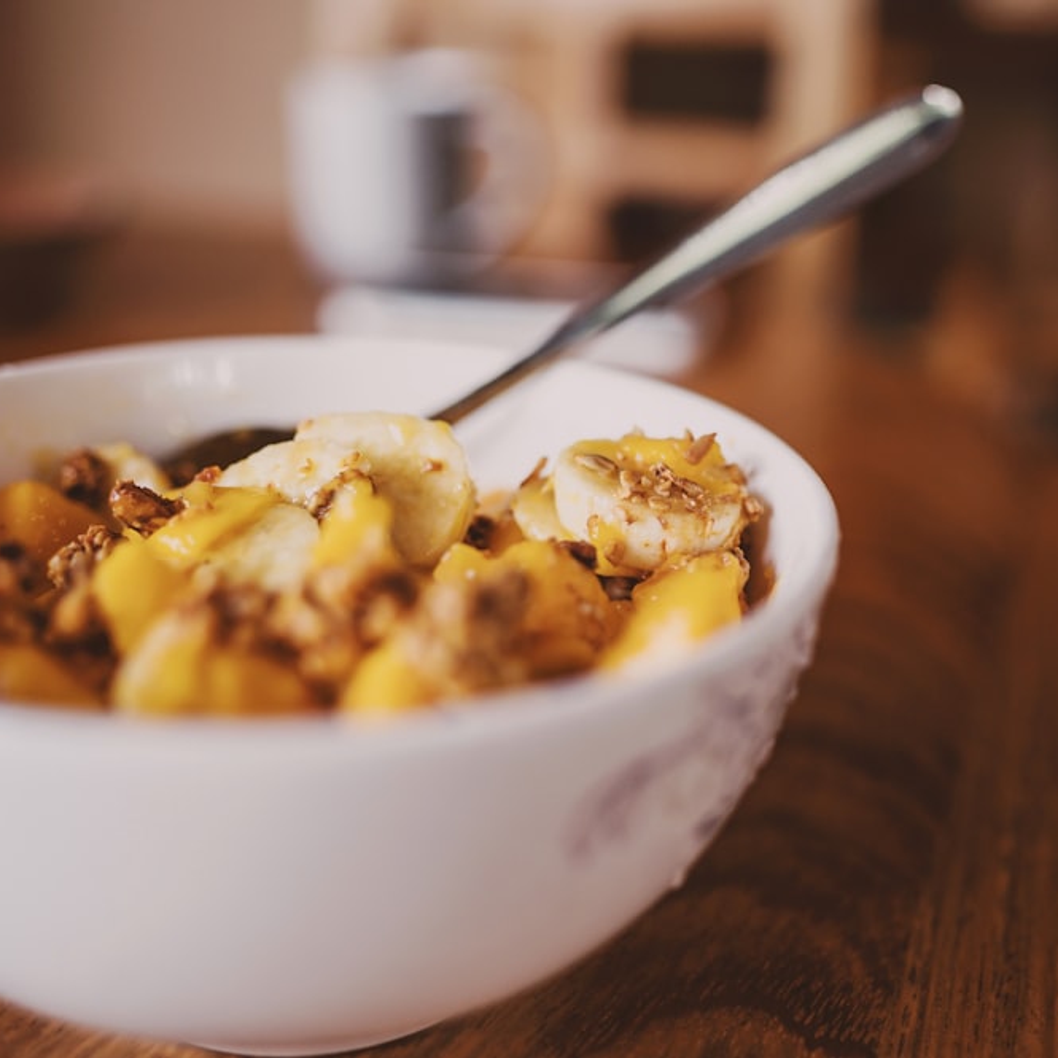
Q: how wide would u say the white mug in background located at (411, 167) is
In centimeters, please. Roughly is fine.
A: 9cm
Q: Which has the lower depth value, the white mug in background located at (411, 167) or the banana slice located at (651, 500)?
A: the banana slice
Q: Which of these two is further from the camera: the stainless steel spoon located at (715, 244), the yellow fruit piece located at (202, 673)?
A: the stainless steel spoon
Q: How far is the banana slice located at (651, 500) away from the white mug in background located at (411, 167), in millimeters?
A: 394mm
